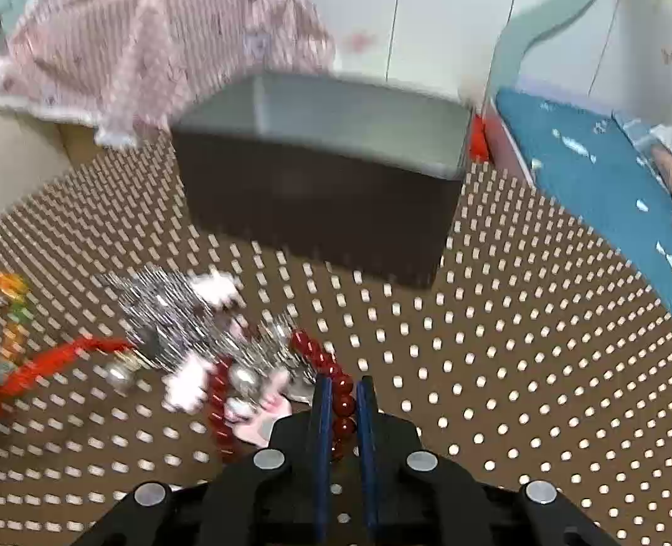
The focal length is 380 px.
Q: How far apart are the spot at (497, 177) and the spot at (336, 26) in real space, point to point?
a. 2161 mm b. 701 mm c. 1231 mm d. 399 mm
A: c.
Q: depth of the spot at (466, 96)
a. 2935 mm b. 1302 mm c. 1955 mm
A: b.
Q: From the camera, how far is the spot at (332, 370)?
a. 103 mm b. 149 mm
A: b.
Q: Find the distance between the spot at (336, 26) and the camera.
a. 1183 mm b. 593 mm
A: a.
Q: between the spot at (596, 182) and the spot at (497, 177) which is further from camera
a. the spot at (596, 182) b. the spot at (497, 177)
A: a.
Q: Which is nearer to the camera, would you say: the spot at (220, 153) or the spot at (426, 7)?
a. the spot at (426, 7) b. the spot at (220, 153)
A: b.
